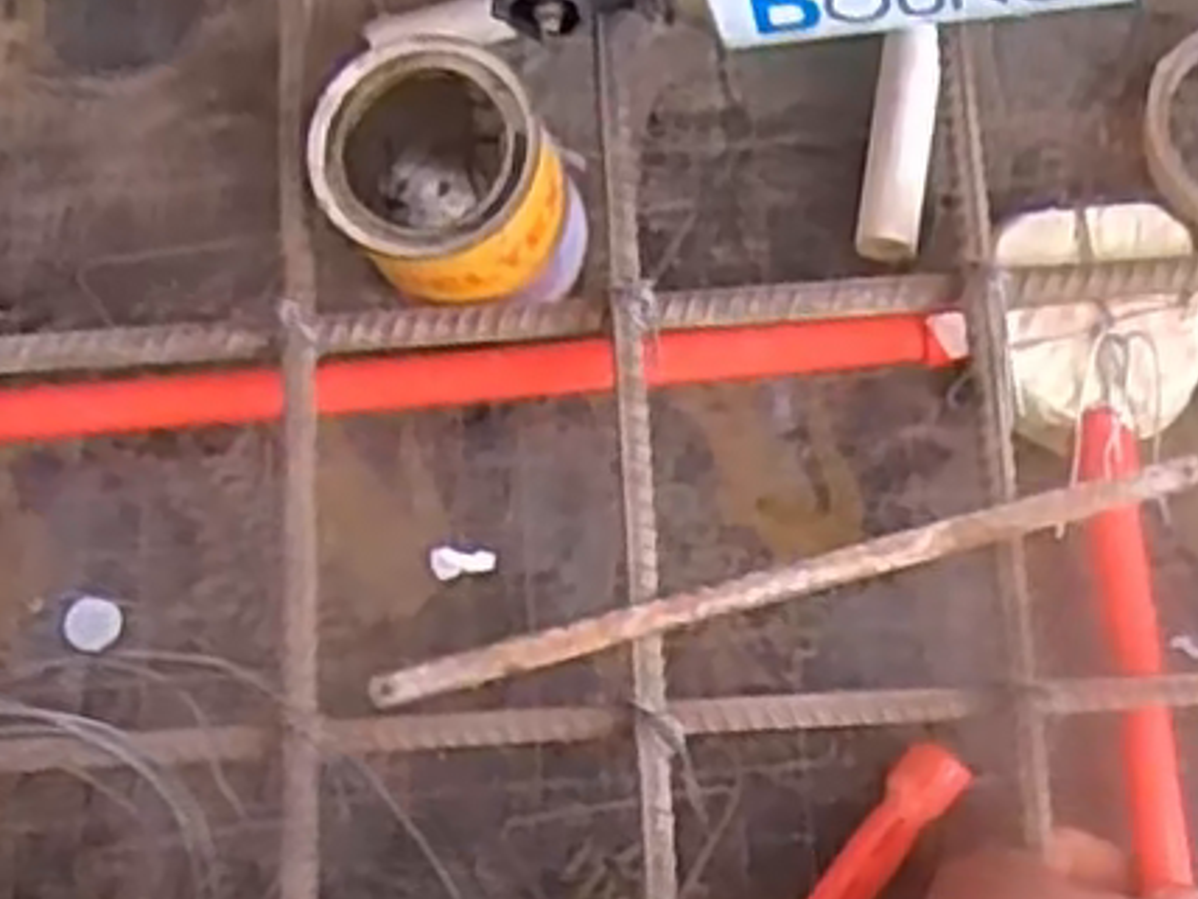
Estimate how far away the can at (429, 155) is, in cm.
67.0
